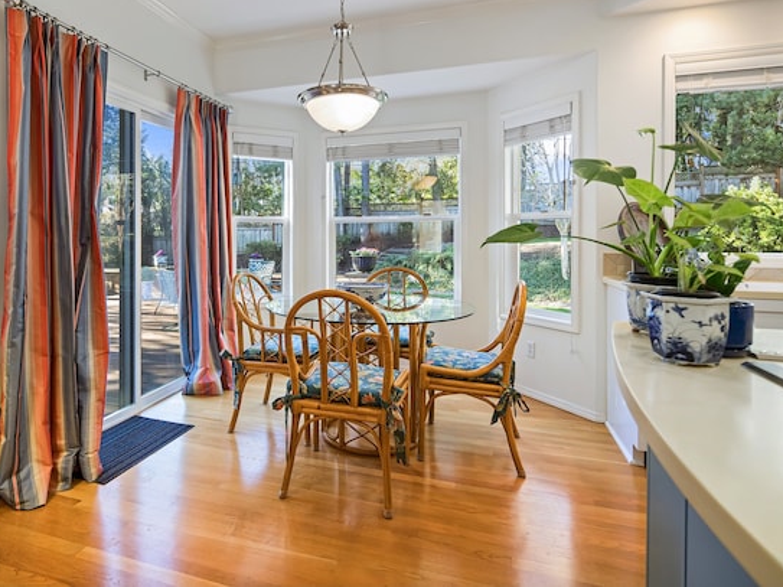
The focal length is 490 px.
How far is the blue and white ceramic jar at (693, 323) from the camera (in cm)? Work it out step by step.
Edge pixels: (646, 326), (729, 326)
Physical size ≈ 17.4 cm
Size in pixels = 729 - 646 = 83 px
Distance = focal length × physical size / size in pixels = 490 × 17.4 / 83 = 102.7 cm
